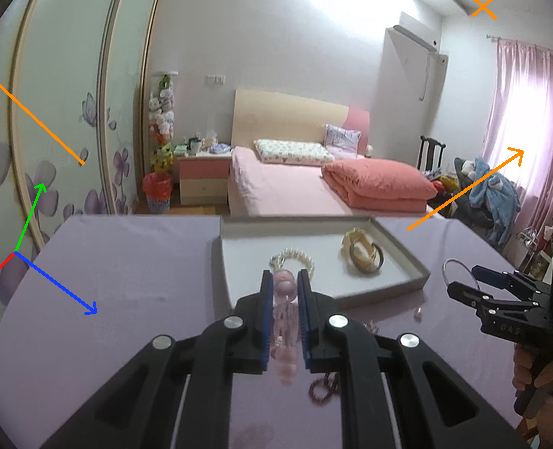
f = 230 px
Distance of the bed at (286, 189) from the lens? 1.41m
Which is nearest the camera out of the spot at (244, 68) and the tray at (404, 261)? the tray at (404, 261)
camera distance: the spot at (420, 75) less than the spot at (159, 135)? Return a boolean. false
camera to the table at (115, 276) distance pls 0.28m
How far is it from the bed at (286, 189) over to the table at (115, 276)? 1.21m
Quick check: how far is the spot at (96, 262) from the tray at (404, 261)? 0.53m
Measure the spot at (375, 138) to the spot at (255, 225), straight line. 2.58m
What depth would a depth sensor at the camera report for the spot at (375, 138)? 2.46m
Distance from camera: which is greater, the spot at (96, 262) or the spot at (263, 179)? the spot at (263, 179)
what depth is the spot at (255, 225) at 0.42m
